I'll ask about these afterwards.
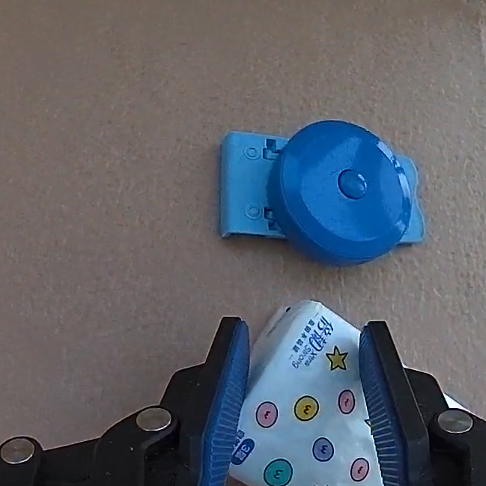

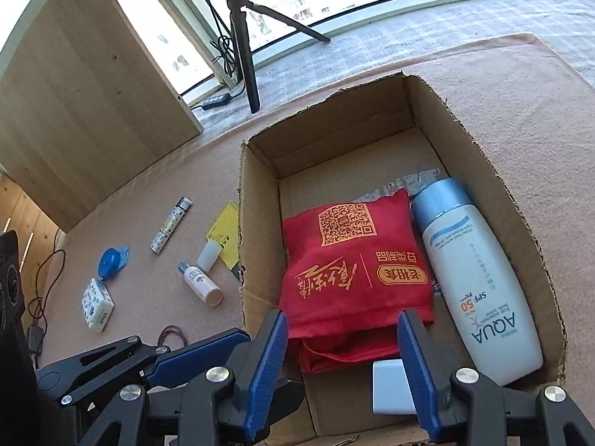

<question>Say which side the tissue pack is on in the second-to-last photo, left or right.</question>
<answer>Right</answer>
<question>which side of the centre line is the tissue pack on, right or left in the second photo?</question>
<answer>Left</answer>
